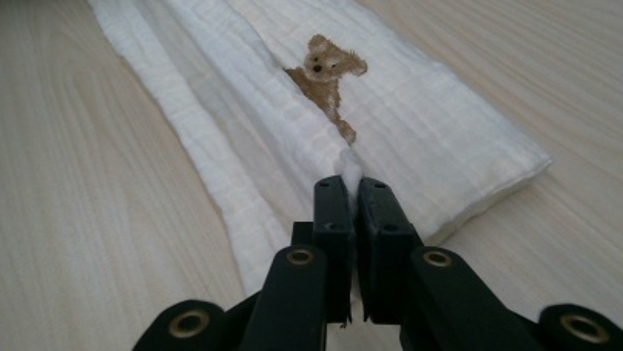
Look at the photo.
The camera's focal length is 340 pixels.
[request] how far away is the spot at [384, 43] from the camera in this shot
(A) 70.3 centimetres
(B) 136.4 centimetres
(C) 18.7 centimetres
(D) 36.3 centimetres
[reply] C
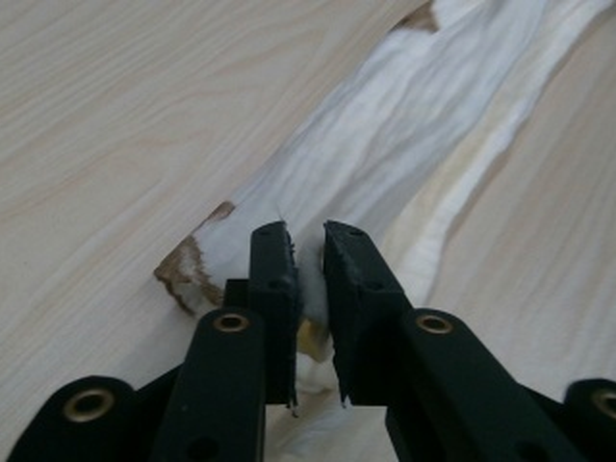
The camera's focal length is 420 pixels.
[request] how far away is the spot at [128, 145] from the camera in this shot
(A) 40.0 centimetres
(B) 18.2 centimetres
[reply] B
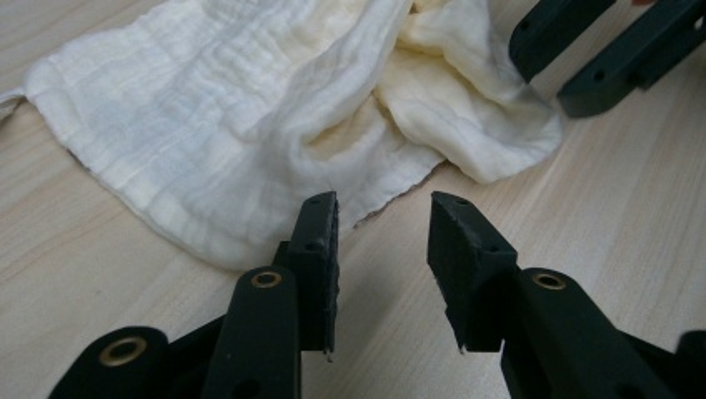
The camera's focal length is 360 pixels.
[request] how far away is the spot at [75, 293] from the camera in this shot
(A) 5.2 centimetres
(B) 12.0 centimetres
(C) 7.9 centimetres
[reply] B
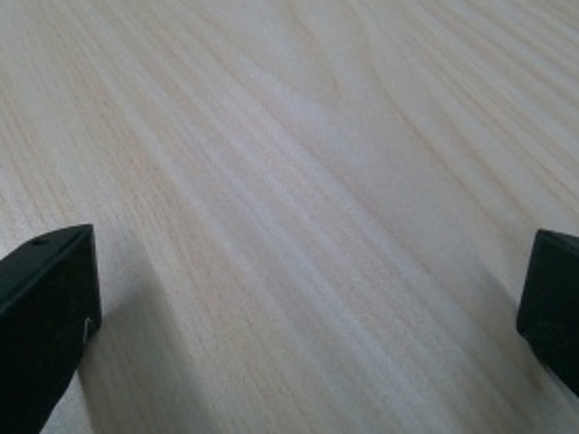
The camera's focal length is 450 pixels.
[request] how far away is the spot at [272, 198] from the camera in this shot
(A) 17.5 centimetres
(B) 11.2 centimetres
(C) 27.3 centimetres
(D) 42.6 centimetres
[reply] B
